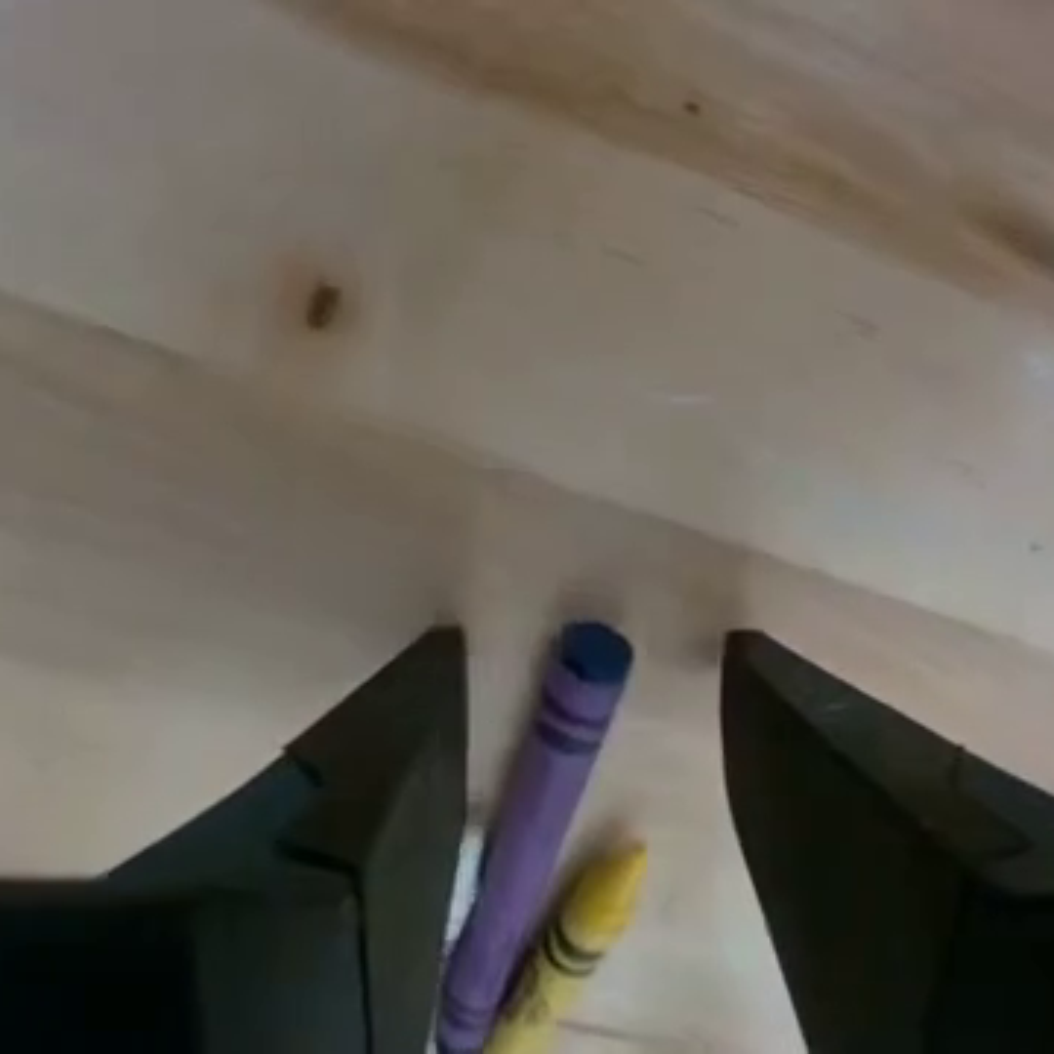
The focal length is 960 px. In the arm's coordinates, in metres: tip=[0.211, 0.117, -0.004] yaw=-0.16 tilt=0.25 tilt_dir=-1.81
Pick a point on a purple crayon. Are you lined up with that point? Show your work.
Purple crayon: at (584, 677)
Where the gripper would land: (618, 682)
Error right in the picture ~ -0.004 m
Error up in the picture ~ 0.000 m
Picture right, in the arm's axes = (cos(yaw), sin(yaw)) = (cos(-0.16), sin(-0.16)) = (0.987, -0.159)
Picture up, in the arm's axes = (-sin(yaw), cos(yaw)) = (0.159, 0.987)
Move = error right * picture right + error up * picture up = -0.004 * (0.987, -0.159) + 0.000 * (0.159, 0.987) = (-0.004, 0.001) m
New position = tip + move = (0.211, 0.117) + (-0.004, 0.001) = (0.207, 0.118) m
Length of the move = sqrt((-0.004)**2 + 0.001**2) = 0.004 m
Lined up (within 0.02 m)? 0.004 < 0.02, so yes
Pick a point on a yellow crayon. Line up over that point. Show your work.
Yellow crayon: at (598, 909)
Where the gripper would land: (618, 682)
Error right in the picture ~ -0.001 m
Error up in the picture ~ -0.040 m
Picture right, in the arm's axes = (cos(yaw), sin(yaw)) = (cos(-0.16), sin(-0.16)) = (0.987, -0.159)
Picture up, in the arm's axes = (-sin(yaw), cos(yaw)) = (0.159, 0.987)
Move = error right * picture right + error up * picture up = -0.001 * (0.987, -0.159) + (-0.040) * (0.159, 0.987) = (-0.007, -0.039) m
New position = tip + move = (0.211, 0.117) + (-0.007, -0.039) = (0.204, 0.078) m
Length of the move = sqrt((-0.007)**2 + (-0.039)**2) = 0.040 m
Lined up before moving (within 0.02 m)? 0.040 >= 0.02, so no
